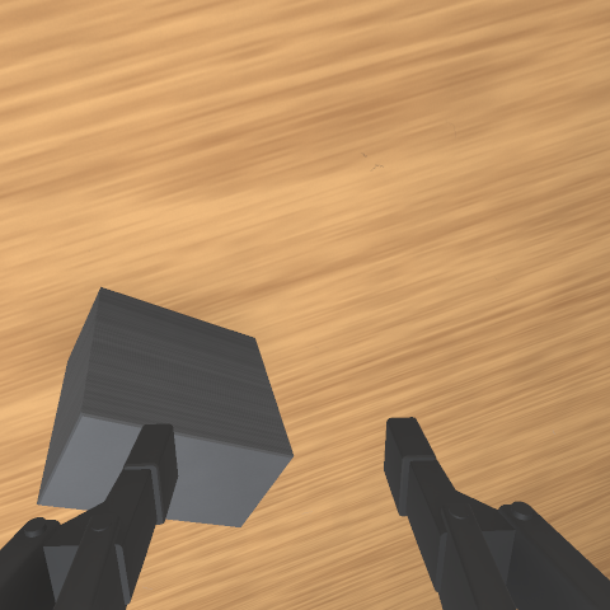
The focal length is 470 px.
left/right + up/down from the gripper axis to pixel (x=239, y=605)
Left: 1.5 inches, down: 11.9 inches

Left or right: where is the box located at (x=178, y=389) relative to the jaws?
Left

Can you tell me how I should move the hand, sideways, vertically and forward or back, to get to pixel (x=587, y=245)?
Right: 7.8 inches, up: 1.3 inches, forward: 6.3 inches

Side of pixel (x=432, y=128) with respect to the end effector: left or right?
Right

How far past the fingertips, in the pointing direction, is the box located at (x=178, y=389)?
Roughly 1.8 inches

What's the approach distance from the fingertips to pixel (x=432, y=128)?
Roughly 4.5 inches

